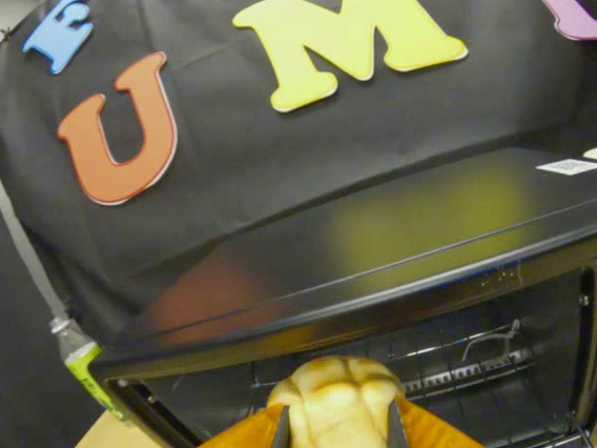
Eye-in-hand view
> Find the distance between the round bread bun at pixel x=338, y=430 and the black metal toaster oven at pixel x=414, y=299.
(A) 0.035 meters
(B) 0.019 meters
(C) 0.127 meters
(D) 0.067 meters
D
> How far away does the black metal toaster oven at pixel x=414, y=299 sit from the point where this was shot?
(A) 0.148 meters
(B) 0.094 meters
B
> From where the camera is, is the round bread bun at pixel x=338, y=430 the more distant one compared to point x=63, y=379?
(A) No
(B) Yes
A
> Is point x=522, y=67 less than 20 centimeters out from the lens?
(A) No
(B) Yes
A
